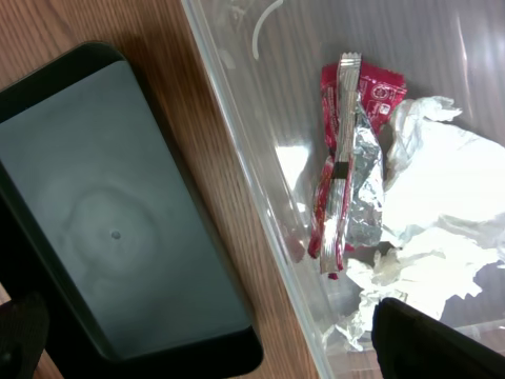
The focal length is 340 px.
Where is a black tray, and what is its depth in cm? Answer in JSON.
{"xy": [106, 220], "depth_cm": 29.6}
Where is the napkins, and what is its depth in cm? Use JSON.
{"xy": [463, 220], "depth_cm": 22.4}
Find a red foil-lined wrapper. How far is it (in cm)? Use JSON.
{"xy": [343, 158], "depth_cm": 19.2}
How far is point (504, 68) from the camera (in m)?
0.217
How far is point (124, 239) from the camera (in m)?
0.299
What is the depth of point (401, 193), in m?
0.217
